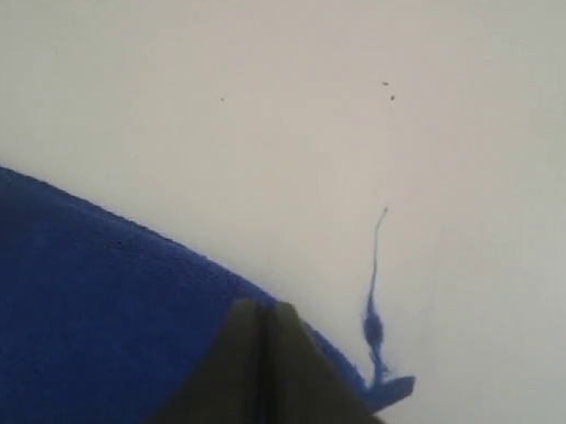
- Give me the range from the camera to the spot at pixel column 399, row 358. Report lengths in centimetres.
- About 16.9 cm.
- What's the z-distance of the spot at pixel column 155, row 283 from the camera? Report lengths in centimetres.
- Around 17.6 cm.
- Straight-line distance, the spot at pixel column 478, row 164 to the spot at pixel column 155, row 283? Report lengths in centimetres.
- About 11.7 cm.
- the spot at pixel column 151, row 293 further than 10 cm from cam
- Yep.
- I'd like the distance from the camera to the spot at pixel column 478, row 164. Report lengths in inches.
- Around 7.5 in.
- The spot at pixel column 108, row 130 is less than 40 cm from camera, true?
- Yep.
